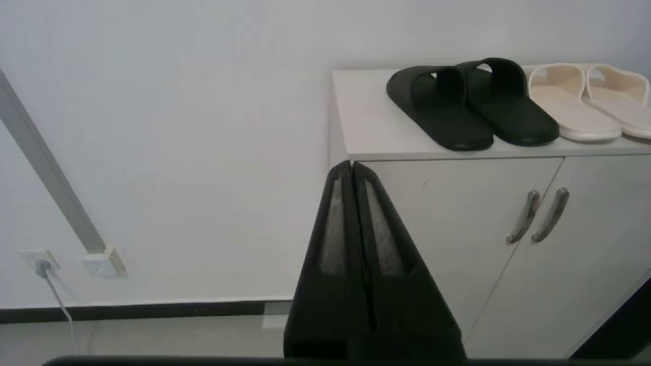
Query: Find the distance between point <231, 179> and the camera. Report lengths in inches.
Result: 28.0 inches
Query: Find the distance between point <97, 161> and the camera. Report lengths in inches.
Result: 26.1 inches
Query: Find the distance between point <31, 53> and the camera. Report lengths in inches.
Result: 21.2 inches
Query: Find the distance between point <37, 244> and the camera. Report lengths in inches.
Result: 31.1 inches
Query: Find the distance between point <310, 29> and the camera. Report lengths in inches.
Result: 21.6 inches
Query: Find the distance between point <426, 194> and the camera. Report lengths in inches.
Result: 15.7 inches
